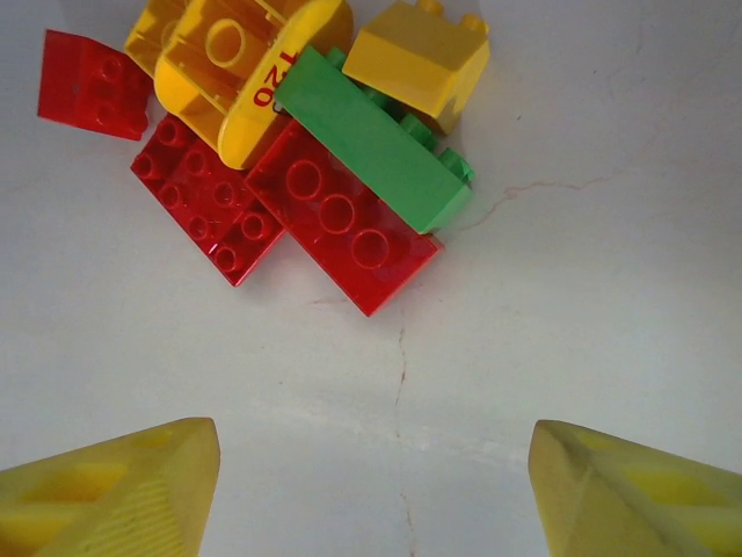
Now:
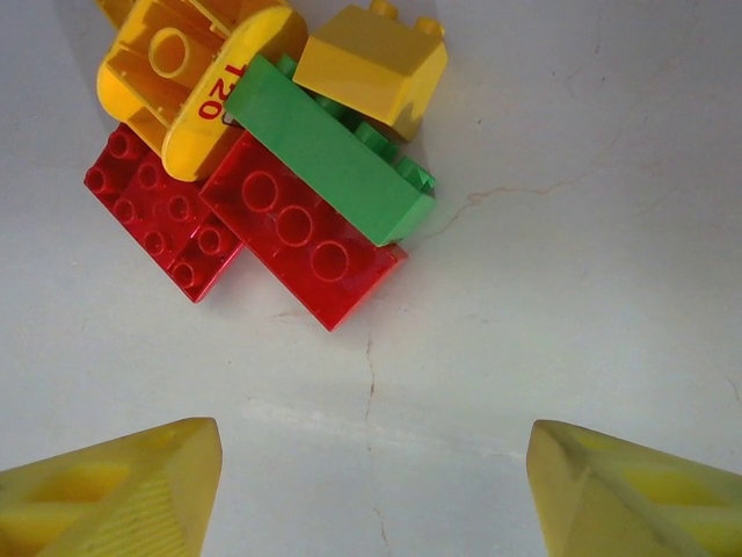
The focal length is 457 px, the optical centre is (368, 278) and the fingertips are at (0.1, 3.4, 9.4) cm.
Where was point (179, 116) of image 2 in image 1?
[236, 102]
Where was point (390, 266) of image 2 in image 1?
[428, 255]
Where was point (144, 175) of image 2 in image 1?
[191, 162]
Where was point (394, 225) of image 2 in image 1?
[437, 213]
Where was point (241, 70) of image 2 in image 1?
[293, 58]
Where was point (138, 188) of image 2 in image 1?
[184, 174]
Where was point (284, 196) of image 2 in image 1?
[327, 185]
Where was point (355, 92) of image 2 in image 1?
[402, 84]
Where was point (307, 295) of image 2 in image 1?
[347, 281]
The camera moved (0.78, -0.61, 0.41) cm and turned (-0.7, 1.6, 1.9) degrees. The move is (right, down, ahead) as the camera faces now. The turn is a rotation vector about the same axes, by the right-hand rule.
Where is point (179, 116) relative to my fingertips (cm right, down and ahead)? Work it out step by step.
Same point in image 1: (236, 102)
Lens distortion: small
Without the rotation = (236, 102) rotated by (0.7, -1.6, -1.9) degrees = (215, 99)
Shift in x = 215 - 179 = 36 px
Pixels from centre = 215 - 368 = -153 px
Depth = (focal length × move right - pixels from centre × move ahead) / shift = (457 × 0.78 - (-153) × 0.41) / 36 = (356.46 - (-62.73)) / 36 = 419.19 / 36 = 11.6 cm
Right of the camera = (x - centre x) × depth / focal length = (179 - 368) × 11.6 / 457 = -4.8 cm
Down from the camera = (y - centre y) × depth / focal length = (116 - 278) × 11.6 / 457 = -4.1 cm
From the fingertips = (right, down, depth) - fingertips = (-4.8, -4.1, 11.6) - (0.1, 3.4, 9.4) = (-4.9, -7.5, 2.2) cm
If I closed now, would that point be between the fingertips? no
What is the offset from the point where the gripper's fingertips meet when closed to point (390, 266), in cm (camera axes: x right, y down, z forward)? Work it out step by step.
Same point in image 1: (428, 255)
Lens distortion: small
Without the rotation = (428, 255) rotated by (0.7, -1.6, -1.9) degrees = (414, 248)
Shift in x = 414 - 390 = 24 px
Pixels from centre = 414 - 368 = 46 px
Depth = (focal length × move right - pixels from centre × move ahead) / shift = (457 × 0.78 - 46 × 0.41) / 24 = (356.46 - 18.86) / 24 = 337.6 / 24 = 14.1 cm
Right of the camera = (x - centre x) × depth / focal length = (390 - 368) × 14.1 / 457 = 0.7 cm
Down from the camera = (y - centre y) × depth / focal length = (266 - 278) × 14.1 / 457 = -0.4 cm
From the fingertips = (right, down, depth) - fingertips = (0.7, -0.4, 14.1) - (0.1, 3.4, 9.4) = (0.6, -3.8, 4.7) cm
If I closed now, would that point be between the fingertips? no
